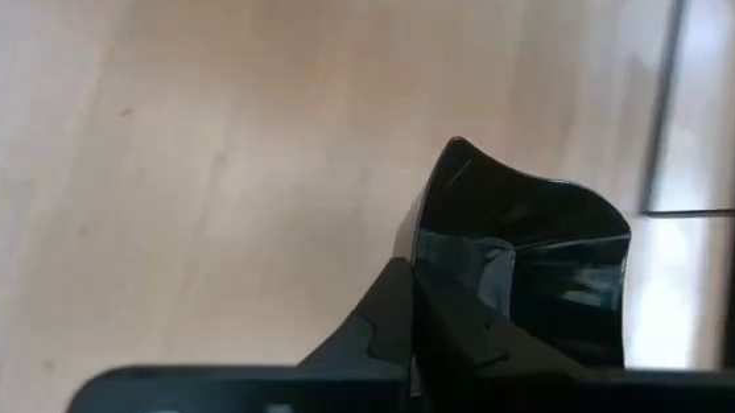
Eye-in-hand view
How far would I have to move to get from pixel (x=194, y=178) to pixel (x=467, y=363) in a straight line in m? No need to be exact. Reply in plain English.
Close to 0.14 m.
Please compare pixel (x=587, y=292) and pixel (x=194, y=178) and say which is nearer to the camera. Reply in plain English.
Should be pixel (x=587, y=292).
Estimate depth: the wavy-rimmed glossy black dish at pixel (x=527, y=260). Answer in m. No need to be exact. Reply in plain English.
Roughly 0.14 m from the viewpoint.
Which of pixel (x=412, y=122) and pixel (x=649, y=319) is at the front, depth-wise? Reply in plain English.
Pixel (x=412, y=122), by the look of it.
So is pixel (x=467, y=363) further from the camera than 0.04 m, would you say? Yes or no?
Yes.
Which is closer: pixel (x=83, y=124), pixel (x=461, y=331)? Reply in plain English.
Pixel (x=461, y=331) is in front.
